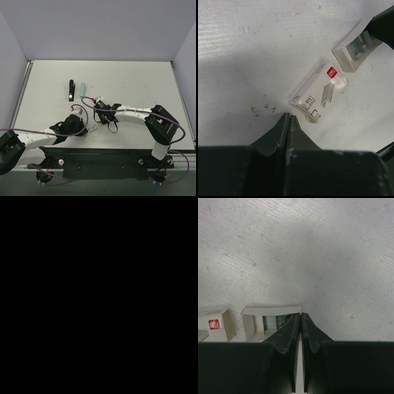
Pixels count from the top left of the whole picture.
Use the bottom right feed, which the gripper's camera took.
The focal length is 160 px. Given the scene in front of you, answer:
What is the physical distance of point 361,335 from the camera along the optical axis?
167 millimetres

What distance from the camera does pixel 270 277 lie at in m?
0.142

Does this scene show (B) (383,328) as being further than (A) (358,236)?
Yes

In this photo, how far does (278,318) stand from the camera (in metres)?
0.152

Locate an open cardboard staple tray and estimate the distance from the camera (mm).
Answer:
(255, 311), 147 mm

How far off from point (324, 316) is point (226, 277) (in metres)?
0.096

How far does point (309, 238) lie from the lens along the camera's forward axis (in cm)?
13.1

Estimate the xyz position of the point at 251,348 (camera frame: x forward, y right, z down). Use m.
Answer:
(0.033, -0.009, 0.011)

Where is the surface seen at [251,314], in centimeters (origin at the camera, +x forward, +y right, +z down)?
(14.4, -3.9, 1.7)

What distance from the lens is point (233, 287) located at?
0.145m

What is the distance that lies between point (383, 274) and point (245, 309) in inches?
5.13

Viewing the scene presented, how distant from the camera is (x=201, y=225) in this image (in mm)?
126

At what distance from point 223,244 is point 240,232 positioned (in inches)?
0.68

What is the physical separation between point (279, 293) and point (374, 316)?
9.7cm

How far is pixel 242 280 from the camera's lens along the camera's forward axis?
143mm

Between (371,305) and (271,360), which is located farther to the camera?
(371,305)

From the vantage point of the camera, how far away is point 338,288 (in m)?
0.147

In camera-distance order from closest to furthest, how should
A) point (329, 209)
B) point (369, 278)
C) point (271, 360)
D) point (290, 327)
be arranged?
point (271, 360) → point (290, 327) → point (329, 209) → point (369, 278)
